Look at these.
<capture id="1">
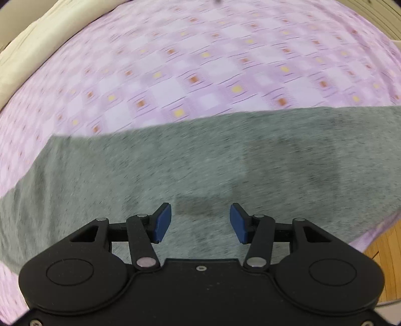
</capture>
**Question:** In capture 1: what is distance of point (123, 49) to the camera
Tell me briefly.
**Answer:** The camera sees point (123, 49) at a depth of 0.310 m.

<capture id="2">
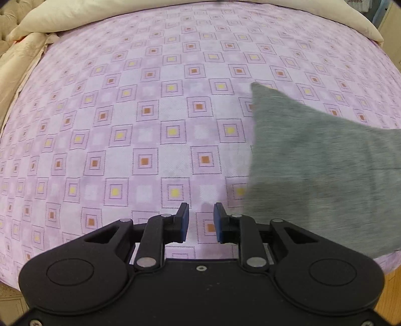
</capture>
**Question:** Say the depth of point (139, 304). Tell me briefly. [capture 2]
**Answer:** Point (139, 304) has a depth from the camera of 0.041 m.

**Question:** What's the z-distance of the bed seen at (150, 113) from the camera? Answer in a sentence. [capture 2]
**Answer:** The bed seen at (150, 113) lies at roughly 0.260 m from the camera.

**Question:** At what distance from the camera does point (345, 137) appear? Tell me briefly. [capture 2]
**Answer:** Measured from the camera, point (345, 137) is 0.240 m away.

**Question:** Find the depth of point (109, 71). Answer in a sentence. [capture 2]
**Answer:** The distance between the camera and point (109, 71) comes out to 0.310 m.

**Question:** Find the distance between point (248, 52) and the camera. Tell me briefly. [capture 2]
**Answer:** Along the camera's viewing axis, point (248, 52) is 0.322 m out.

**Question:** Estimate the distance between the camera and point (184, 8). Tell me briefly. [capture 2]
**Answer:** Point (184, 8) lies at roughly 0.437 m from the camera.

